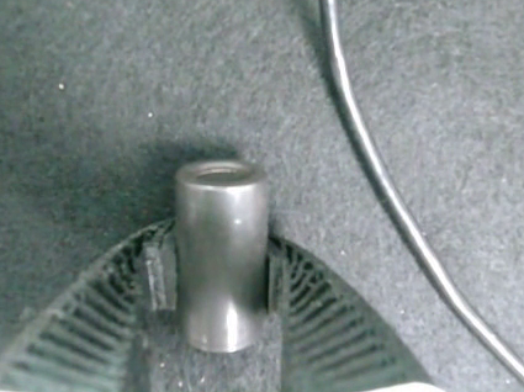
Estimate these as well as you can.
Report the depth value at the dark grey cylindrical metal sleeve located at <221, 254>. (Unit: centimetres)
10.9 cm
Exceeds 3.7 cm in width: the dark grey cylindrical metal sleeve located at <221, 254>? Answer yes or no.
no
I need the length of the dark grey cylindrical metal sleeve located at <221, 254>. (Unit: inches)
1.5 in
